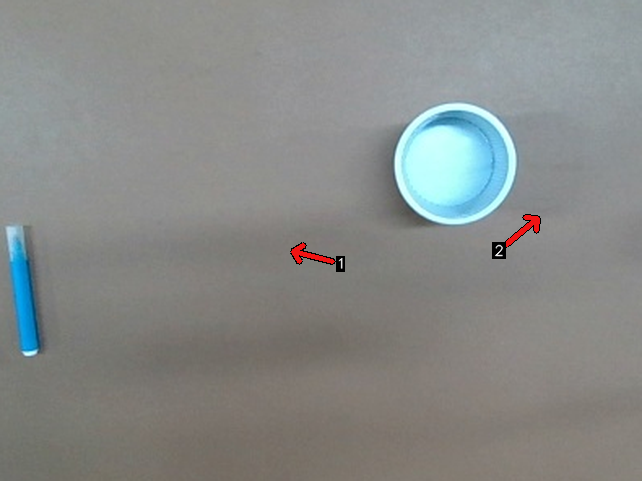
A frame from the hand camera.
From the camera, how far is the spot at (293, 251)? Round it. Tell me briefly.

Around 60 cm.

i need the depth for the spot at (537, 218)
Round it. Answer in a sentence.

That's 56 cm.

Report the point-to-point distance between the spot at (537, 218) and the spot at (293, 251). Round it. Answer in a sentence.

They're about 23 cm apart.

